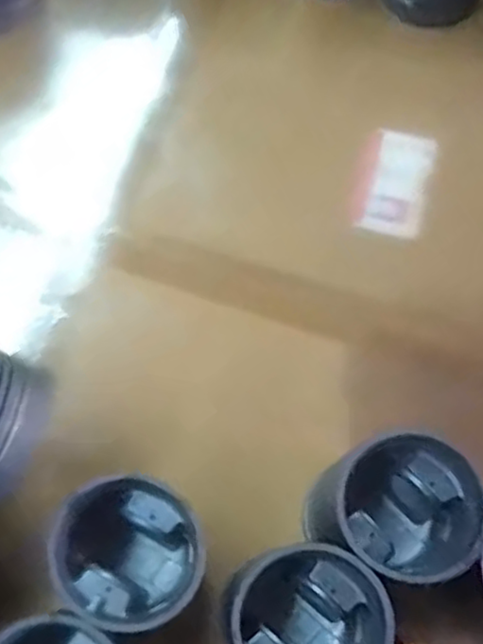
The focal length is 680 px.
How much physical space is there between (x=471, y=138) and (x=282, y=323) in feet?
0.769

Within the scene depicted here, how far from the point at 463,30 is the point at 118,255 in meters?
0.368

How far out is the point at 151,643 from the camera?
17.87 inches

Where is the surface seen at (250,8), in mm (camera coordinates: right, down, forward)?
(3, -266, 654)

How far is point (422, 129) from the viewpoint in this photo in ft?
2.092

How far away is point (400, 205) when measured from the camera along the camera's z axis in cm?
59.9

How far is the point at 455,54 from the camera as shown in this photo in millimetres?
666

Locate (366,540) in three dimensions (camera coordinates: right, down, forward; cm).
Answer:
(7.5, 13.3, 40.5)

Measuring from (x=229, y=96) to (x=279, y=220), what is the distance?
0.373 ft

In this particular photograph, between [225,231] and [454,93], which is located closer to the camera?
[225,231]

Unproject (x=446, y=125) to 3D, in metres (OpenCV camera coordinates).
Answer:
(0.171, -0.161, 0.643)

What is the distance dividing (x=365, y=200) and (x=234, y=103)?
0.137m

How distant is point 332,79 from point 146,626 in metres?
0.475

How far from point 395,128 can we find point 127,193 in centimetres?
23.4

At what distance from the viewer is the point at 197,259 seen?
0.579 metres

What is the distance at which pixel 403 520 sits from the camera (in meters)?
0.466

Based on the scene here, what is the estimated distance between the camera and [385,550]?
410mm

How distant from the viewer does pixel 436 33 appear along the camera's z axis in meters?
0.668

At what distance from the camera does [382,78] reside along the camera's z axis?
2.103ft
